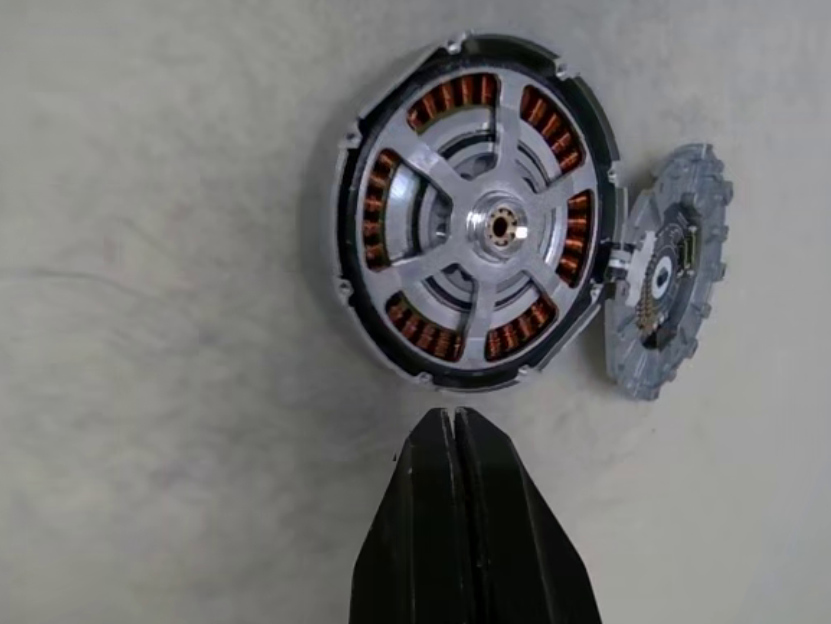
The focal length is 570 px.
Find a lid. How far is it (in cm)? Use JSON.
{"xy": [666, 267], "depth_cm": 17.4}
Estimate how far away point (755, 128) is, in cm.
20.4
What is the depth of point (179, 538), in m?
0.122
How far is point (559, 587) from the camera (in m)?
0.065
